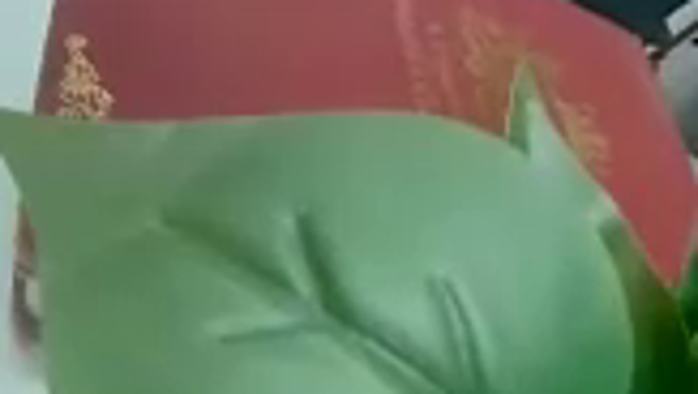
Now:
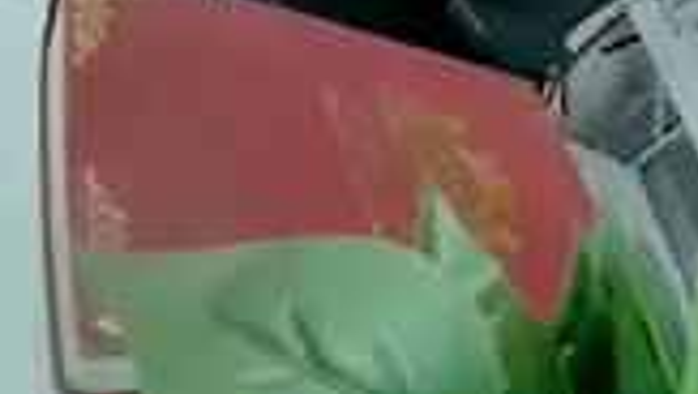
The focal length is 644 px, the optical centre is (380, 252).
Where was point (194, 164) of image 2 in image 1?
[222, 56]
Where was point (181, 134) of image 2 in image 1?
[212, 19]
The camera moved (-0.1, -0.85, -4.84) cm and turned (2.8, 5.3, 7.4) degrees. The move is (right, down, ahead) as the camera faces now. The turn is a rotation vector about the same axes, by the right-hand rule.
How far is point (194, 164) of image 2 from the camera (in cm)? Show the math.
Match in image 1: (222, 56)
Lens distortion: too large to triangulate
Estimated depth ≈ 21.5 cm
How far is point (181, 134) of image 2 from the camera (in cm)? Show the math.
Match in image 1: (212, 19)
Lens distortion: too large to triangulate
Estimated depth ≈ 21.9 cm
